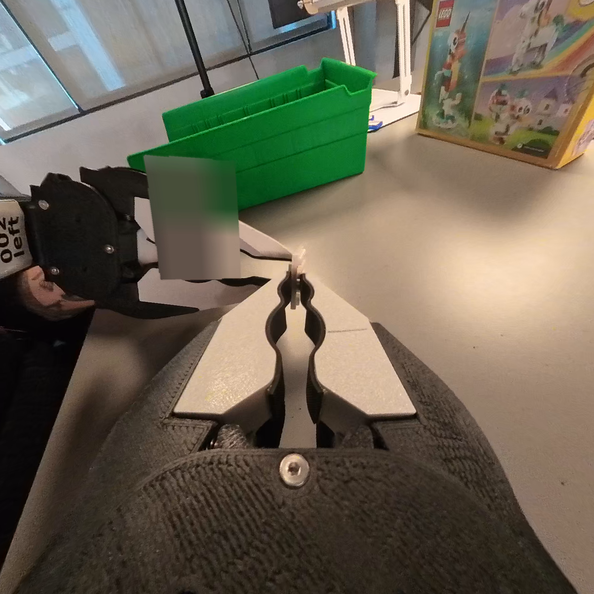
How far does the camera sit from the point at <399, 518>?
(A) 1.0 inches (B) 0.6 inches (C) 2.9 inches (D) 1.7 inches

D

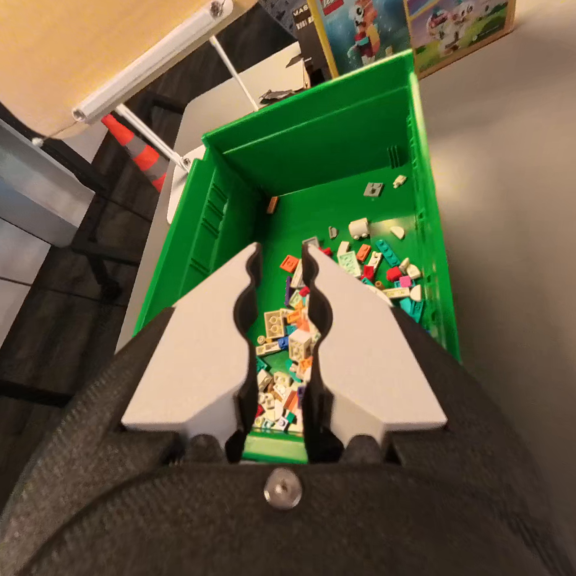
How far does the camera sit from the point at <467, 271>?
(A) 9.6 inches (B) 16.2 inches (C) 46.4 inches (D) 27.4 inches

A

